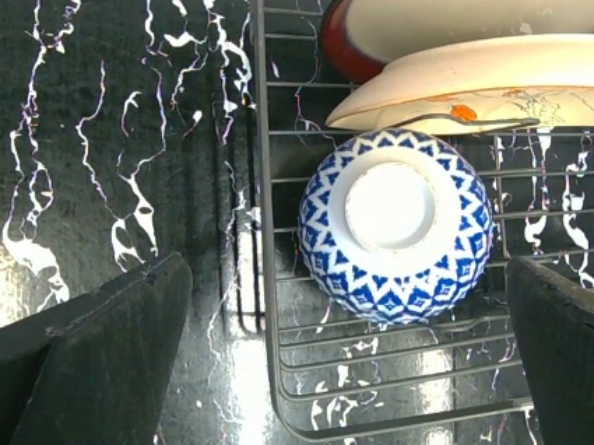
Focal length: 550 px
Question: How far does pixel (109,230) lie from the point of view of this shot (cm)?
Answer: Approximately 32.9 cm

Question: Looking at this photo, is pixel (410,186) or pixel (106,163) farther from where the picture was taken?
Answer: Pixel (106,163)

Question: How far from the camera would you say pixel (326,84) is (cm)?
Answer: Approximately 36.1 cm

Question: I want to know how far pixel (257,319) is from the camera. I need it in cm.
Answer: Approximately 35.2 cm

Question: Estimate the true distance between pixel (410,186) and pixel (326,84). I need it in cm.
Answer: Approximately 12.2 cm

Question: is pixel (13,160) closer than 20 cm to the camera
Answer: No

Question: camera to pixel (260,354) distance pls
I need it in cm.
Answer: Approximately 35.2 cm

